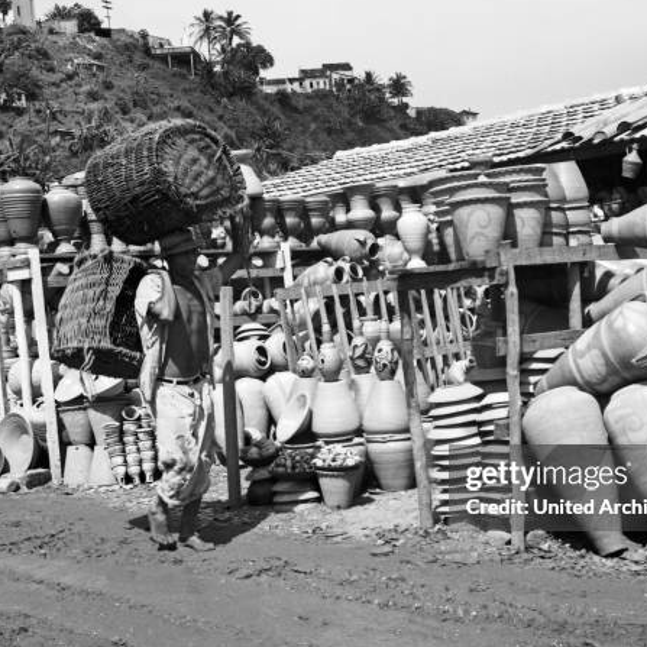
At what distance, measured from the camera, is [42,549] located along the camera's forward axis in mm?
5814

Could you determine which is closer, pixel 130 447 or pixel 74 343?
pixel 74 343

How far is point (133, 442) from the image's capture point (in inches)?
301

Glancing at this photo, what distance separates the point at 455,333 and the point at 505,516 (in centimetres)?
315

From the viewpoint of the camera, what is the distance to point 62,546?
5.83 meters

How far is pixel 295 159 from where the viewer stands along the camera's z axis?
5094 centimetres

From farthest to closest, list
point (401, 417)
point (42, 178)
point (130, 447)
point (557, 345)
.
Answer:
point (42, 178)
point (130, 447)
point (401, 417)
point (557, 345)

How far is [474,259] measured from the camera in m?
5.17

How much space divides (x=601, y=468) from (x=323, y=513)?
213 centimetres

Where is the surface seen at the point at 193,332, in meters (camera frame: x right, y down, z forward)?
(-0.75, 0.05, 5.59)

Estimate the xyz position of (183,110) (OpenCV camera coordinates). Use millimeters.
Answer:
(-8402, -12756, 58197)

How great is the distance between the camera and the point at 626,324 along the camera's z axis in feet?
14.7

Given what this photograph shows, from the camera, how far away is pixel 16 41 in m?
60.6

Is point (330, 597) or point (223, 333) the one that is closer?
point (330, 597)

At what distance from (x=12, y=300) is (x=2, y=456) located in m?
1.35

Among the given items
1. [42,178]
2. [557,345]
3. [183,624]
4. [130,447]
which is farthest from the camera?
[42,178]

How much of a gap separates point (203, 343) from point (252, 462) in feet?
4.27

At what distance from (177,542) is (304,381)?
1.78 metres

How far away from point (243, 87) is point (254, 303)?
62760mm

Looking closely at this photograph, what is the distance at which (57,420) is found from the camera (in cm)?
803

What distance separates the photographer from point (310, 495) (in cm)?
629

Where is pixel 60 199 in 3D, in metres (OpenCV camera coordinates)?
(-2.34, -1.11, 8.67)
